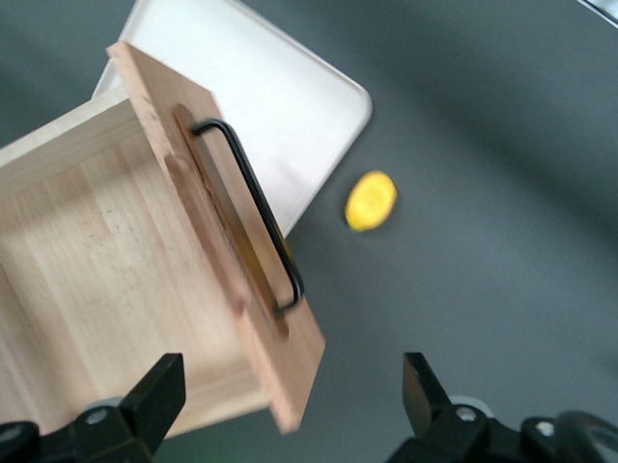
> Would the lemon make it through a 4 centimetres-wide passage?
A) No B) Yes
A
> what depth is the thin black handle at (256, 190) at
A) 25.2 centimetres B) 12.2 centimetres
A
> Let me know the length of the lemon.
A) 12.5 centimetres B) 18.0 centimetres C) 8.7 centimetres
C
